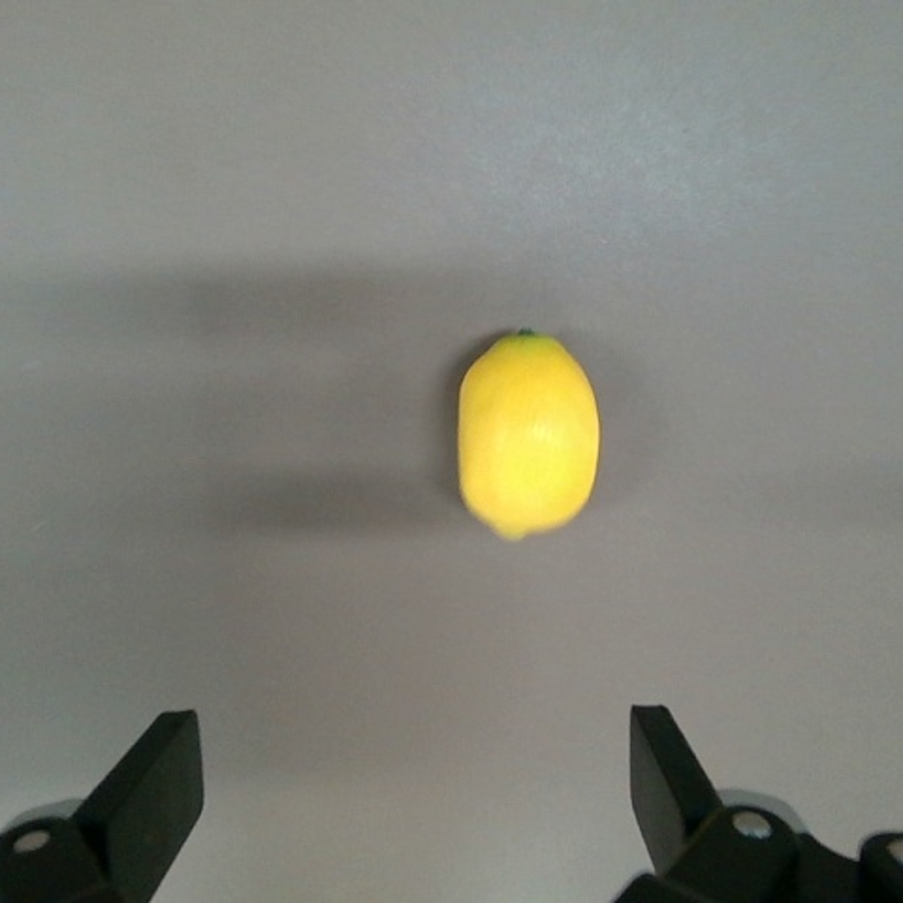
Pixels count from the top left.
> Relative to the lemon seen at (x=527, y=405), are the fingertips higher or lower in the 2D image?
lower
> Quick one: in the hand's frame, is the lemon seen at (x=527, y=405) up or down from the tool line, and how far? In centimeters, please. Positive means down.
-6.5
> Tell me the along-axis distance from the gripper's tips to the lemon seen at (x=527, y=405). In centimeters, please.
12.2
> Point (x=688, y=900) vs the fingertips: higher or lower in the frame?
lower
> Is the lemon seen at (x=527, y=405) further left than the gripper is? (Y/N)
N
